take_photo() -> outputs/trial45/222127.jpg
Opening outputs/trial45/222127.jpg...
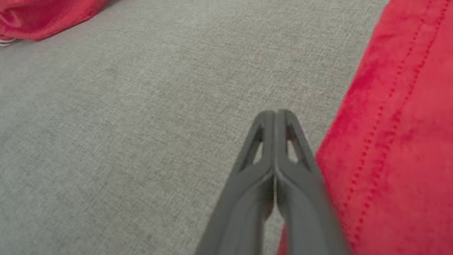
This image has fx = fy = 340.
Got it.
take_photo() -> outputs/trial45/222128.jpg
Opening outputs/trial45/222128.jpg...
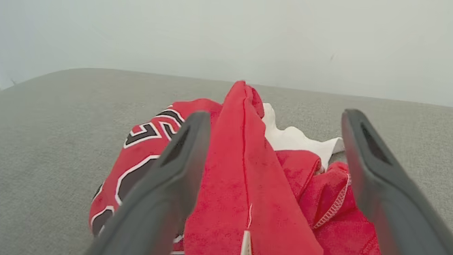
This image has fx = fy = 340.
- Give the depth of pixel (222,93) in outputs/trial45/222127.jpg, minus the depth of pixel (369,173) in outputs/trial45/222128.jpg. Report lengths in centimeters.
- 10.0 centimetres.
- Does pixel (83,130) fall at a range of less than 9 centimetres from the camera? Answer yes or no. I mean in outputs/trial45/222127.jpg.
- No.
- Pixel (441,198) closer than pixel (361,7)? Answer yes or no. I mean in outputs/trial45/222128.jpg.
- Yes.
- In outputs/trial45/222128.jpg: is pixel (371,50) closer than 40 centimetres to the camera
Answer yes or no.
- No.
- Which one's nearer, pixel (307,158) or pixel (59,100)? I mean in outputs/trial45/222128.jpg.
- Pixel (307,158).
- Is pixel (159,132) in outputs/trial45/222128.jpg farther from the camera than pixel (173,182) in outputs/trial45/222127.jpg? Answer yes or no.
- Yes.
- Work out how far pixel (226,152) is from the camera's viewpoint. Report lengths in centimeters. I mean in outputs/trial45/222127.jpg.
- 15.4 centimetres.
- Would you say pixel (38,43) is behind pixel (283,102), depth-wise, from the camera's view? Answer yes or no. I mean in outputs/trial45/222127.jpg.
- Yes.
